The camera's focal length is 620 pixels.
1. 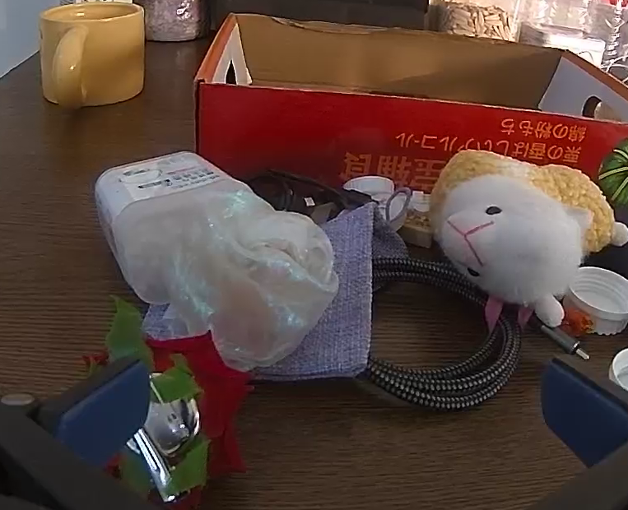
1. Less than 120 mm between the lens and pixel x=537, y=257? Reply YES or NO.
NO
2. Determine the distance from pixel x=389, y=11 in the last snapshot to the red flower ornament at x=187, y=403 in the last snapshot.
625 mm
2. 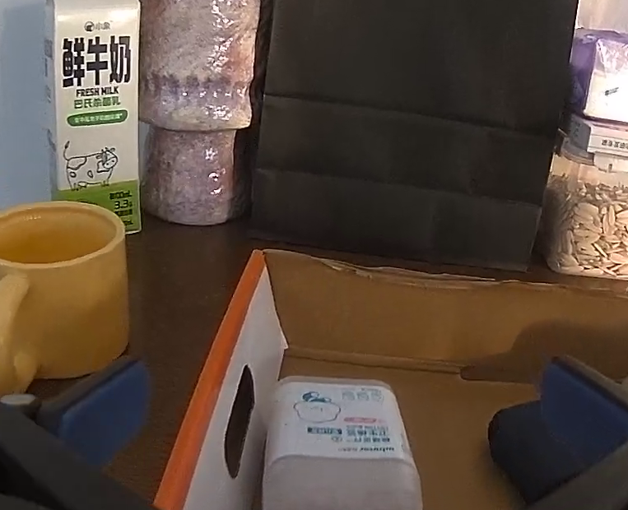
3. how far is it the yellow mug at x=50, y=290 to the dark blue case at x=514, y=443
255 mm
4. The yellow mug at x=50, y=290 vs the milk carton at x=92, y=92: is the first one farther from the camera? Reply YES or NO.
NO
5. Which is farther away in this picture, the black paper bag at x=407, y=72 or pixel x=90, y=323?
the black paper bag at x=407, y=72
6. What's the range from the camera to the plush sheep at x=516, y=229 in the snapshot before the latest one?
239 mm
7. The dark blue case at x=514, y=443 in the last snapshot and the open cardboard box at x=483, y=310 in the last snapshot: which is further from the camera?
the open cardboard box
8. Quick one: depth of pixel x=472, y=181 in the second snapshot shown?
516 mm
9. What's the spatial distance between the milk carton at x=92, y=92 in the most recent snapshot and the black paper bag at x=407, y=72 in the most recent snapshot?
259 mm
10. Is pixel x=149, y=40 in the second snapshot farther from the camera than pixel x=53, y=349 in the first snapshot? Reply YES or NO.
YES
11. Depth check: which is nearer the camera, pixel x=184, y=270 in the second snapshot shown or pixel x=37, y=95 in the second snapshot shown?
pixel x=184, y=270 in the second snapshot shown
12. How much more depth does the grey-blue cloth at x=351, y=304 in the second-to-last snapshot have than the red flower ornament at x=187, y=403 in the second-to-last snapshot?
66 mm
